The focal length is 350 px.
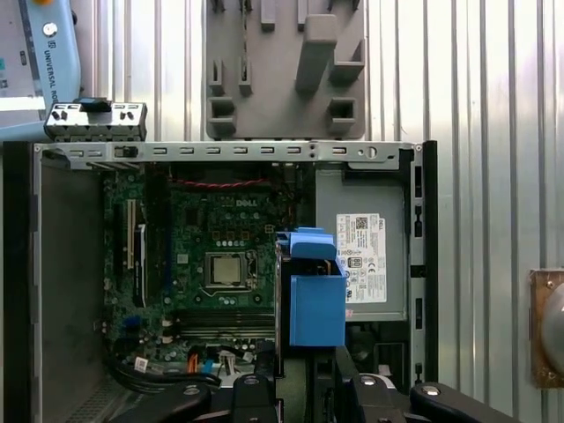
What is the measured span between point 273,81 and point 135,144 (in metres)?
0.232

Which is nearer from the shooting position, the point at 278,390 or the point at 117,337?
the point at 278,390

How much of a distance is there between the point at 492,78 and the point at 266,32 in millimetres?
311

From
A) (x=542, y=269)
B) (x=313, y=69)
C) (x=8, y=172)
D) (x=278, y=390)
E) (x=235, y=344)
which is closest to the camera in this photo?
(x=278, y=390)

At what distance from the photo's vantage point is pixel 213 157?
285mm

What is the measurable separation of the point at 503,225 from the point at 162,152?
1.448 ft

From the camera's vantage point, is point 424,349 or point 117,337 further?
point 117,337

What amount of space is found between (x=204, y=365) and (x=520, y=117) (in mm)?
520

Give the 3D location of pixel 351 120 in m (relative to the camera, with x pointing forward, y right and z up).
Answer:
(0.417, 0.083, 0.114)

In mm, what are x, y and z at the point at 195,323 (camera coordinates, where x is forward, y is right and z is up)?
(434, -109, -135)

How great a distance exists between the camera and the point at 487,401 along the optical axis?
46.8cm

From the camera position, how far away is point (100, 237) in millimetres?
432

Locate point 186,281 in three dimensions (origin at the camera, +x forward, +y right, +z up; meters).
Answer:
(0.438, -0.121, -0.083)

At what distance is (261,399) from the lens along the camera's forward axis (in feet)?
0.321

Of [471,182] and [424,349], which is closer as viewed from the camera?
[424,349]

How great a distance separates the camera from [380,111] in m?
0.464

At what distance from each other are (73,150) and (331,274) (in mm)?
256

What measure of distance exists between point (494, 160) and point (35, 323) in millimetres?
550

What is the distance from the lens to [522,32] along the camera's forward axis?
0.469 m

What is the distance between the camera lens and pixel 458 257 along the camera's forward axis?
0.465 meters

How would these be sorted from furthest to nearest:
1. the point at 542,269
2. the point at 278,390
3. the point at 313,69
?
the point at 542,269 > the point at 313,69 > the point at 278,390

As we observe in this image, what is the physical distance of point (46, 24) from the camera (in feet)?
1.374

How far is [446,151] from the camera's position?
46.5 centimetres
